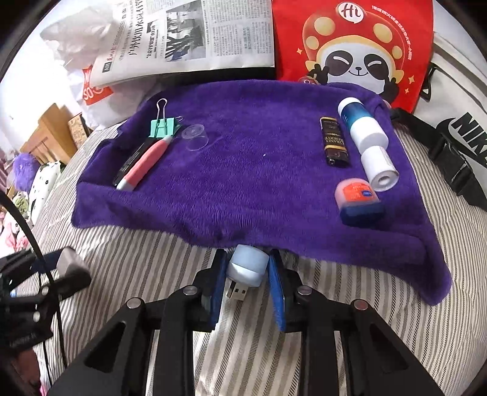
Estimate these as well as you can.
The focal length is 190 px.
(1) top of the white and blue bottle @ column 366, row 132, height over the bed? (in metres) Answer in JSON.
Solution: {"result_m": 0.036}
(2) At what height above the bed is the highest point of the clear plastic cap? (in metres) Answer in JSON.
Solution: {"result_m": 0.021}
